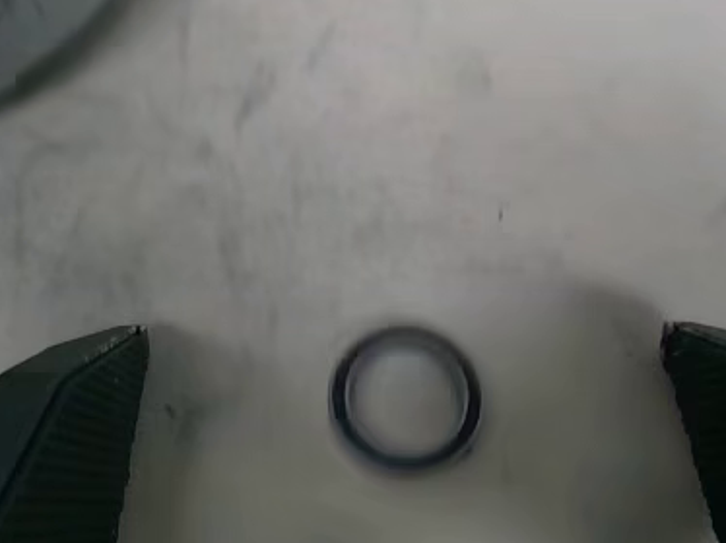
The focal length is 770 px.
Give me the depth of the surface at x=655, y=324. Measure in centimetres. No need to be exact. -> 11
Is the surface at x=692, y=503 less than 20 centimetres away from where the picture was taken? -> Yes.
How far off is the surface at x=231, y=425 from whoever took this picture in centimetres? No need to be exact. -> 10
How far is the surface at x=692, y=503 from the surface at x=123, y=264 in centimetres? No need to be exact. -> 8
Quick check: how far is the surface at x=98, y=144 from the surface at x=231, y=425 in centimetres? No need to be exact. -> 5
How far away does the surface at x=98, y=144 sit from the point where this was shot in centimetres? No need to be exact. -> 11
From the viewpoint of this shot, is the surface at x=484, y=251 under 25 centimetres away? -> Yes.
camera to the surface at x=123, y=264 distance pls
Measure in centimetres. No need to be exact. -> 11
